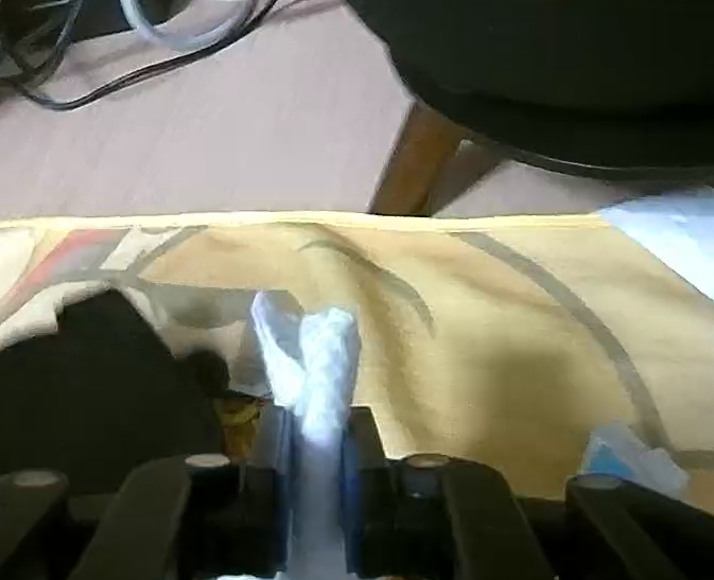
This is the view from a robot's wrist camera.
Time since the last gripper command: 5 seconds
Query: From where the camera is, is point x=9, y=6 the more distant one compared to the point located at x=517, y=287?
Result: Yes.
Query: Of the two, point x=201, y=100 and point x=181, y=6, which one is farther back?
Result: Point x=181, y=6.
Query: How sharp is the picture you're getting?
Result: The image is somewhat soft and grainy, without much fine detail.
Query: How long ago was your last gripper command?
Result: 5 seconds ago.
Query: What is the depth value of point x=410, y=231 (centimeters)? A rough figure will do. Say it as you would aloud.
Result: Twenty-nine centimetres.
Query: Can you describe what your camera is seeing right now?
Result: My black gripper is holding a crumpled white tissue-like item above a yellow patterned cloth, with a black rounded object on a wooden leg and some cables in the background.
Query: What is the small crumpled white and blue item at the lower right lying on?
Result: It is lying on the yellow patterned cloth.
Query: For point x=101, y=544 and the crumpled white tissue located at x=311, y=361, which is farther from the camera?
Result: The crumpled white tissue located at x=311, y=361.
